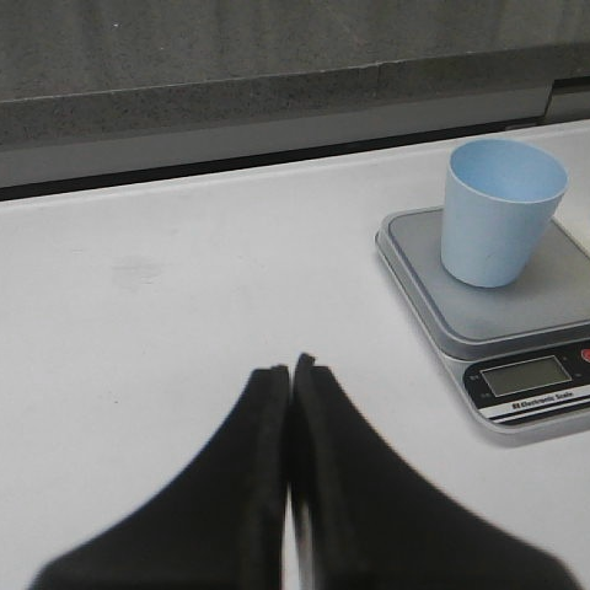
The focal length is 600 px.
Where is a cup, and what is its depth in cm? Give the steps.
Location: (505, 187)
Edge pixels: (493, 287), (512, 140)
Apparent size = √((512 - 493)² + (287 - 140)²) = 148 px
Physical size ≈ 10.2 cm
Distance = focal length · physical size / apparent size = 600 · 10.2 / 148 = 41.4 cm
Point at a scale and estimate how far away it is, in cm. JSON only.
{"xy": [547, 349], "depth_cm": 40.7}
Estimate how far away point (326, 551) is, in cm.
6.7
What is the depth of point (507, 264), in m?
0.41
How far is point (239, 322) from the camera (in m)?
0.45
